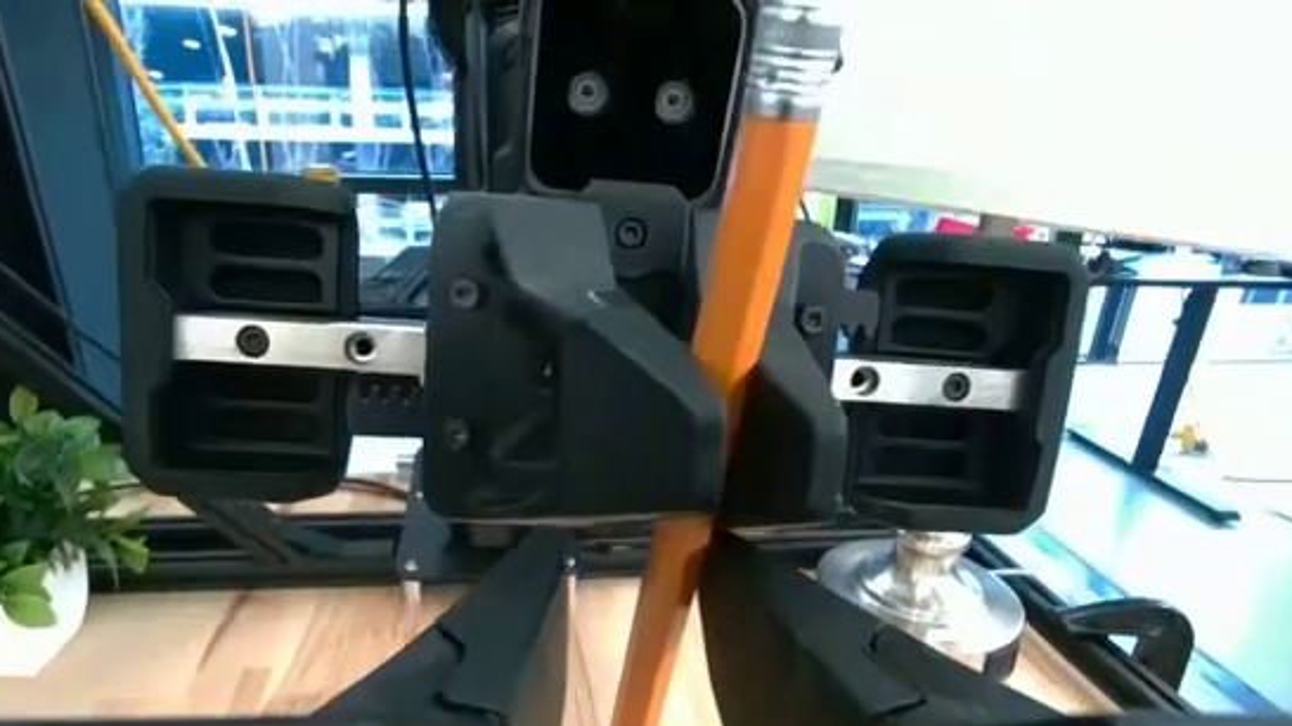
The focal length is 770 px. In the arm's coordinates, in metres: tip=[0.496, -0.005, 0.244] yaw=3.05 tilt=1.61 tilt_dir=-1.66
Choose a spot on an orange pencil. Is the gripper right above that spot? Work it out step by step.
Orange pencil: at (796, 50)
Spot straight below the gripper: (646, 561)
Offset right in the image ≈ 0.010 m
Offset up in the image ≈ -0.010 m (as if seen from straight overhead; perspective puts the point's pixel above the landing spot)
Image right, in the arm's axes = (cos(yaw), sin(yaw)) = (cos(3.05), sin(3.05)) = (-0.996, 0.091)
Image up, in the arm's axes = (-sin(yaw), cos(yaw)) = (-0.091, -0.996)
Move = offset right · image right + offset up · image up = 0.010 · (-0.996, 0.091) + (-0.010) · (-0.091, -0.996) = (-0.009, 0.011) m
New position = tip + move = (0.496, -0.005) + (-0.009, 0.011) = (0.487, 0.006) m
Distance to move = √((-0.009)² + 0.011²) = 0.014 m
Lined up (within 0.02 m)? 0.014 < 0.02, so yes
